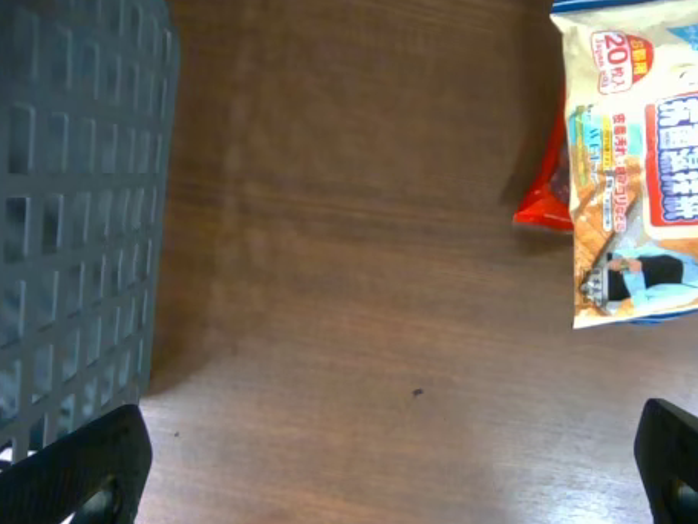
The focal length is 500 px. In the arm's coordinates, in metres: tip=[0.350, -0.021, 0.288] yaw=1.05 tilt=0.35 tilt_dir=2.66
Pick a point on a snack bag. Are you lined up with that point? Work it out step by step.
Snack bag: pixel (665, 40)
Where the gripper would land: (400, 255)
Offset right in the picture ≈ 0.159 m
Offset up in the picture ≈ 0.141 m
Picture right, in the arm's axes = (cos(yaw), sin(yaw)) = (cos(1.05), sin(1.05)) = (0.498, 0.867)
Picture up, in the arm's axes = (-sin(yaw), cos(yaw)) = (-0.867, 0.498)
Move = offset right * picture right + offset up * picture up = 0.159 * (0.498, 0.867) + 0.141 * (-0.867, 0.498) = (-0.043, 0.208) m
Target = tip + move = (0.350, -0.021) + (-0.043, 0.208) = (0.307, 0.187) m
Length of the move = sqrt((-0.043)^2 + 0.208^2) = 0.212 m
Lined up (within 0.02 m)? 0.212 >= 0.02, so no
